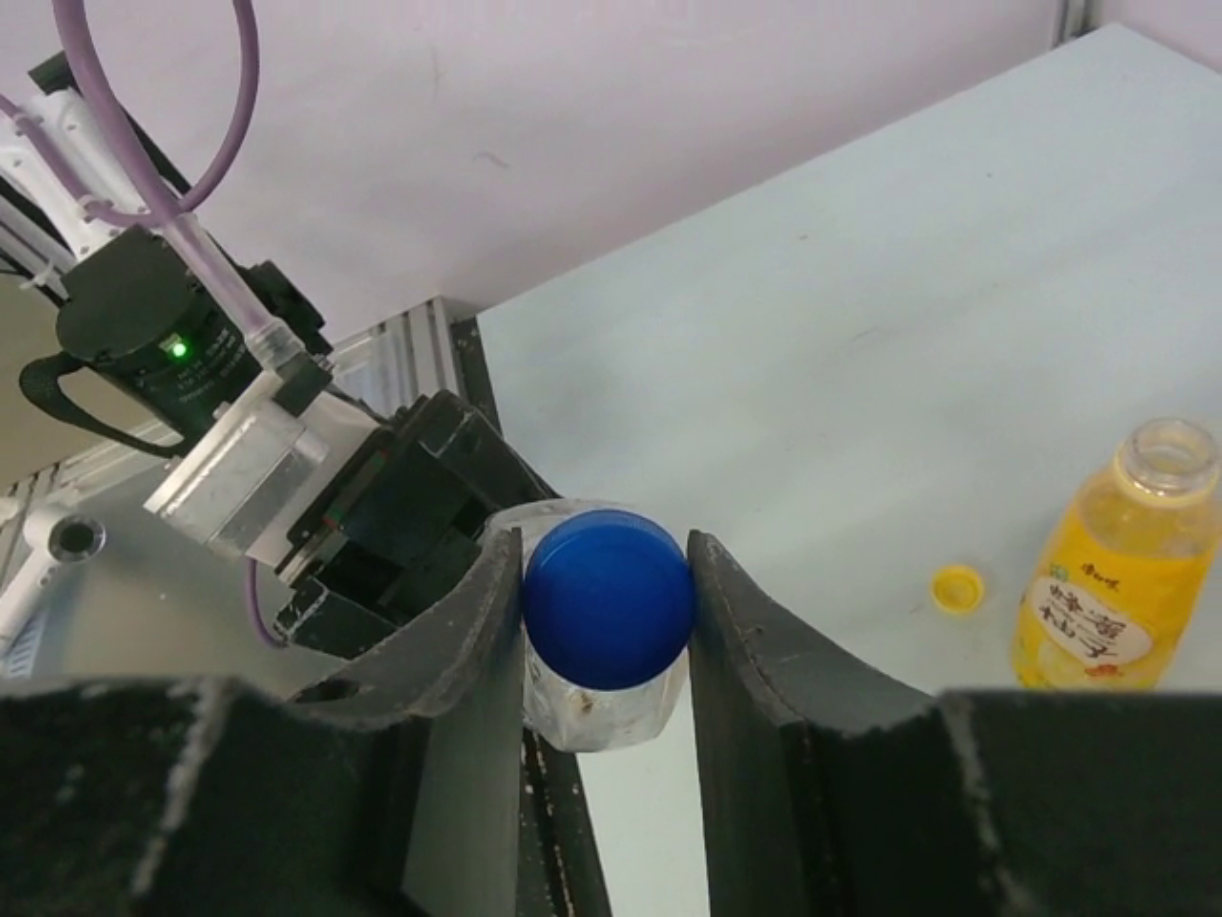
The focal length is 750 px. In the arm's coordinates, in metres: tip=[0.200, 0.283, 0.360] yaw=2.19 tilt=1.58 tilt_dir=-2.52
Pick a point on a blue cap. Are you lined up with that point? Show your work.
Blue cap: at (608, 597)
Going straight down, the gripper lands at: (807, 881)
Error right in the picture: about 0.003 m
Error up in the picture: about -0.020 m, ignoring height (the point only appears above the landing spot because of the viewpoint)
Picture right, in the arm's axes = (cos(yaw), sin(yaw)) = (cos(2.19), sin(2.19)) = (-0.580, 0.814)
Picture up, in the arm's axes = (-sin(yaw), cos(yaw)) = (-0.814, -0.580)
Move = error right * picture right + error up * picture up = 0.003 * (-0.580, 0.814) + (-0.020) * (-0.814, -0.580) = (0.015, 0.014) m
New position = tip + move = (0.200, 0.283) + (0.015, 0.014) = (0.215, 0.297) m
Distance to move = sqrt(0.015^2 + 0.014^2) = 0.021 m
Lined up (within 0.02 m)? 0.021 >= 0.02, so no
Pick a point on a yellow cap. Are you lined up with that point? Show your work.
Yellow cap: at (957, 587)
Going straight down, the gripper lands at: (807, 881)
Error right in the picture: about 0.117 m
Error up in the picture: about 0.154 m
Picture right, in the arm's axes = (cos(yaw), sin(yaw)) = (cos(2.19), sin(2.19)) = (-0.580, 0.814)
Picture up, in the arm's axes = (-sin(yaw), cos(yaw)) = (-0.814, -0.580)
Move = error right * picture right + error up * picture up = 0.117 * (-0.580, 0.814) + 0.154 * (-0.814, -0.580) = (-0.193, 0.006) m
New position = tip + move = (0.200, 0.283) + (-0.193, 0.006) = (0.007, 0.289) m
Distance to move = sqrt((-0.193)^2 + 0.006^2) = 0.193 m
Lined up (within 0.02 m)? 0.193 >= 0.02, so no
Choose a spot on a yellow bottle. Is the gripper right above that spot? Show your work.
Yellow bottle: at (1104, 610)
Going straight down, the gripper lands at: (807, 881)
Error right in the picture: about 0.149 m
Error up in the picture: about 0.067 m
Picture right, in the arm's axes = (cos(yaw), sin(yaw)) = (cos(2.19), sin(2.19)) = (-0.580, 0.814)
Picture up, in the arm's axes = (-sin(yaw), cos(yaw)) = (-0.814, -0.580)
Move = error right * picture right + error up * picture up = 0.149 * (-0.580, 0.814) + 0.067 * (-0.814, -0.580) = (-0.141, 0.082) m
New position = tip + move = (0.200, 0.283) + (-0.141, 0.082) = (0.059, 0.365) m
Distance to move = sqrt((-0.141)^2 + 0.082^2) = 0.163 m
Lined up (within 0.02 m)? 0.163 >= 0.02, so no
